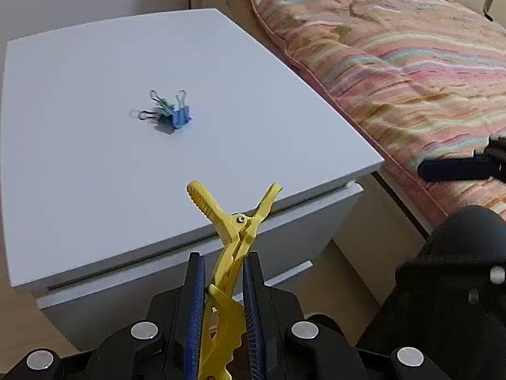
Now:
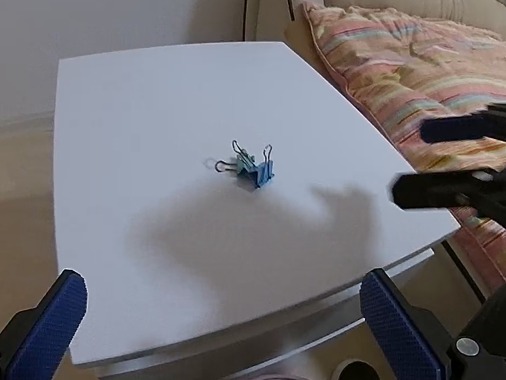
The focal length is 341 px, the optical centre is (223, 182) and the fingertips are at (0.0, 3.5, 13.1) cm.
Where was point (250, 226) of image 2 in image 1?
[167, 162]
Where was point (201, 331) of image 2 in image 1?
[117, 251]
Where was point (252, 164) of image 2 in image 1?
[170, 110]
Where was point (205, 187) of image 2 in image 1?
[131, 134]
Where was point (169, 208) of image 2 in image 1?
[96, 152]
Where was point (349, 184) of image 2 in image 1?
[270, 124]
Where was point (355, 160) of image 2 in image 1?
[275, 104]
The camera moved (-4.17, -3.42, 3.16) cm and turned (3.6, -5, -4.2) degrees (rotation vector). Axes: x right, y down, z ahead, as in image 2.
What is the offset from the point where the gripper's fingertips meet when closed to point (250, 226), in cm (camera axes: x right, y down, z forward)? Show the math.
Match in image 1: (167, 162)
Lens distortion: small
Corrected for the turn = (167, 162) rotated by (-3.6, 5, 4.2) degrees = (198, 181)
Parallax in x = 198 - 250 = -52 px
Pixels from centre = 198 - 223 = -25 px
Depth = (focal length · move right - pixels from centre · move ahead) / parallax = (341 · (-4.17) - (-25) · 3.16) / (-52) = (-1421.97 - (-79)) / (-52) = -1342.97 / (-52) = 25.8 cm
Right of the camera = (x - centre x) · depth / focal length = (250 - 223) · 25.8 / 341 = 2.0 cm
Down from the camera = (y - centre y) · depth / focal length = (226 - 182) · 25.8 / 341 = 3.3 cm
Offset = (right, down, depth) - fingertips = (2.0, 3.3, 25.8) - (0.0, 3.5, 13.1) = (2.0, -0.2, 12.7) cm
Between the fingers? no
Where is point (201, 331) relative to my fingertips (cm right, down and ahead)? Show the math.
Match in image 1: (117, 251)
Lens distortion: too large to triangulate
Depth ≈ 19.1 cm
Right of the camera ≈ -1.4 cm
Down from the camera ≈ 9.0 cm
Offset = (right, down, depth) - fingertips = (-1.4, 9.0, 19.1) - (0.0, 3.5, 13.1) = (-1.4, 5.5, 6.0) cm
Between the fingers? no
